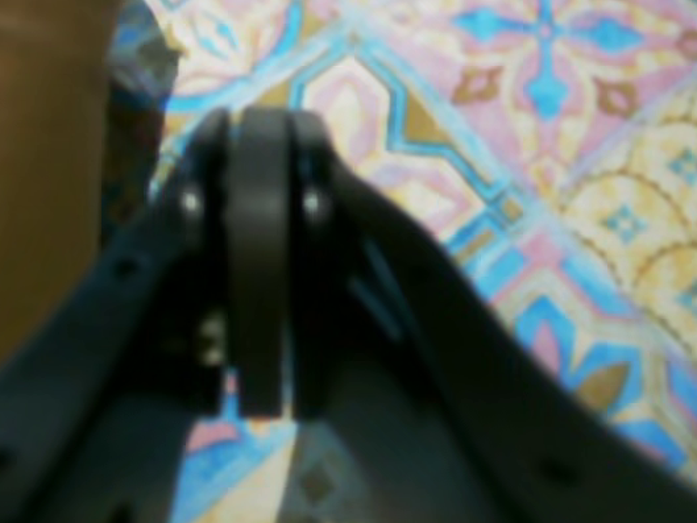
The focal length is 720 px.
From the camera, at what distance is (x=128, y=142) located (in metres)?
0.216

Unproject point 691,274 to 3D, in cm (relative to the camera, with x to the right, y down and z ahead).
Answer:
(9.8, 0.3, 22.2)

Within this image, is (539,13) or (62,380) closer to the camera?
(62,380)

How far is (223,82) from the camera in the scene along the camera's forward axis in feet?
0.739

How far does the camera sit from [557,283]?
0.713 ft

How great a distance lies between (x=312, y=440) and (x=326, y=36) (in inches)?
5.02

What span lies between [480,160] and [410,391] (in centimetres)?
16.2

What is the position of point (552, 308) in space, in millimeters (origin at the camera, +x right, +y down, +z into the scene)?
(57, 13, 215)

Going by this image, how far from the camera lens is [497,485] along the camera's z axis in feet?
0.193

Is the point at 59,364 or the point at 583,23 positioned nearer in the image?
the point at 59,364

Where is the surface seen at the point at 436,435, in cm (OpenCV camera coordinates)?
(0.8, 1.6, 6.9)

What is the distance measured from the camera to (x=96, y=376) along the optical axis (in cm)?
6.6

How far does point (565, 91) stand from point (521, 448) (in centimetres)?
19.6

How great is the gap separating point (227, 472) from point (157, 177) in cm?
8.7

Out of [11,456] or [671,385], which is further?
[671,385]

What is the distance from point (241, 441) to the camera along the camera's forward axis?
0.637 feet

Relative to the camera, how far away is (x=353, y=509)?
193 millimetres

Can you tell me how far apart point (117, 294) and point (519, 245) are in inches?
6.35

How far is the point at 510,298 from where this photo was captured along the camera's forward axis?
0.214 metres

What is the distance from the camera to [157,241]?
86 millimetres
